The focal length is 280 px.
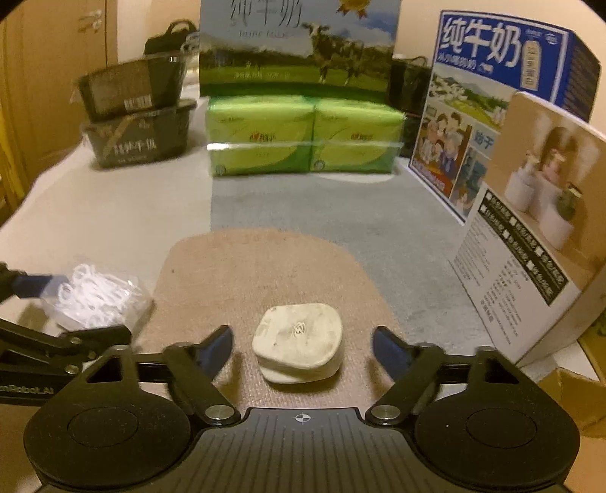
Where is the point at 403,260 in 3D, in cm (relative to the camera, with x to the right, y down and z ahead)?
(9.3, -0.2, 25.1)

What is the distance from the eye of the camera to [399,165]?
1.369 feet

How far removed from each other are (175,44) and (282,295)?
4.381ft

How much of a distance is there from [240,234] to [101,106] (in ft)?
1.045

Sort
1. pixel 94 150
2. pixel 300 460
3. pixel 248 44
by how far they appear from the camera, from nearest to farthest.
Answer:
pixel 300 460 < pixel 248 44 < pixel 94 150

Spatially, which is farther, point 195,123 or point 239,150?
point 195,123

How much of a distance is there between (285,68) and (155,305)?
323 mm

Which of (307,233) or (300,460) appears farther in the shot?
(307,233)

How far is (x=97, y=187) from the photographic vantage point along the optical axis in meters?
0.314

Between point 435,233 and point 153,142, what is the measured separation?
15.81 inches

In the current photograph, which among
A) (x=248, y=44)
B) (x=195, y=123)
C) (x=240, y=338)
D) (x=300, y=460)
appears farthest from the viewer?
(x=195, y=123)

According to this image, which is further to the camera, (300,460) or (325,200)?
(325,200)

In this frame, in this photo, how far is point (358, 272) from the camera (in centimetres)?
23.5

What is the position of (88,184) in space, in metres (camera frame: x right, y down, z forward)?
(-0.318, -0.116, 0.322)

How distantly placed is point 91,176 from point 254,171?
273 mm

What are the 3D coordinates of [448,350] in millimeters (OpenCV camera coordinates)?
(108, 65, 183)

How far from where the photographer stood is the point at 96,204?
0.286 metres

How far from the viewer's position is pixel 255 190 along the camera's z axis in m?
0.319

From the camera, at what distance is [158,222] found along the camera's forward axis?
26.5 centimetres

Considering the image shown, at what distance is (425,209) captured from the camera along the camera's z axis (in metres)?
0.325

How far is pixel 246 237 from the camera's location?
25.7 centimetres

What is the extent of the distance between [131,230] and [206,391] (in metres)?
0.249

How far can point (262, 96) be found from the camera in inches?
12.76
